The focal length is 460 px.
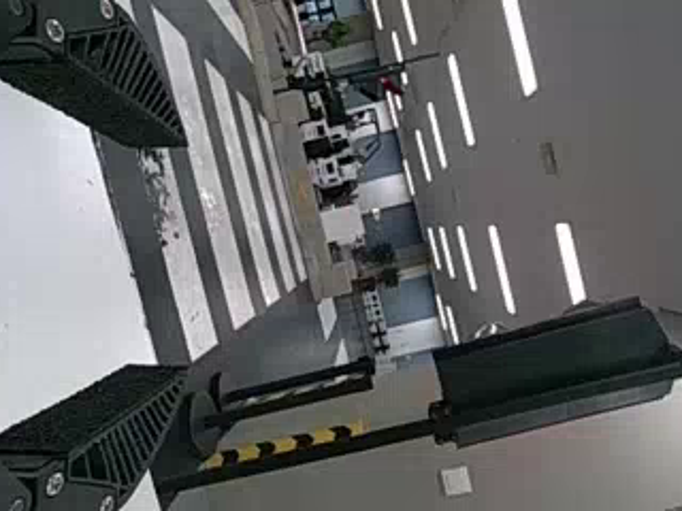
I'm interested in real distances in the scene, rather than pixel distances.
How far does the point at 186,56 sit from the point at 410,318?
1175.8 centimetres

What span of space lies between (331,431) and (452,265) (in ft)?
27.72

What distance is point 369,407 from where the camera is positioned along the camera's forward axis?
250.9 cm

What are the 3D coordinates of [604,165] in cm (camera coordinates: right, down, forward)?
(178.7, -61.6, 309.5)

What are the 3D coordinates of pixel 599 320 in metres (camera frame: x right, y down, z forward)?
(0.845, 0.213, 1.491)

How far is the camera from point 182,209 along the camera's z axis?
275.3 cm

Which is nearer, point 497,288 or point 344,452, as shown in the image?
point 344,452

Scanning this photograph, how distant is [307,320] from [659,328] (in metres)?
4.60

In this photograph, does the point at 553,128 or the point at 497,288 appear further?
the point at 497,288

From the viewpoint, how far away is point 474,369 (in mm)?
1512

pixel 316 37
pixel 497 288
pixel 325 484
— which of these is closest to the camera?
pixel 325 484

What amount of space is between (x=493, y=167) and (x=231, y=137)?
3.20 meters

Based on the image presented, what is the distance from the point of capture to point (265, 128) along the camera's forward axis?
601.0cm

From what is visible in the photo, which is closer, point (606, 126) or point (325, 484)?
point (325, 484)

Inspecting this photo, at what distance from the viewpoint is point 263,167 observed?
5.34 metres

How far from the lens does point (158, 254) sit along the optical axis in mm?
2339

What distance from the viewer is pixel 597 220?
3.37 meters

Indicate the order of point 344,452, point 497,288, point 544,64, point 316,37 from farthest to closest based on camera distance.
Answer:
point 316,37, point 497,288, point 544,64, point 344,452

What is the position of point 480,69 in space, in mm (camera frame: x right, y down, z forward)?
(1600, -2141, 5253)

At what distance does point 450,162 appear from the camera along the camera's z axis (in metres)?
8.03

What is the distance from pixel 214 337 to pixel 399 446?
49.07 inches

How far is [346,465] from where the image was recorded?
226.9 centimetres

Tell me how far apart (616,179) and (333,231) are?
634.2 cm
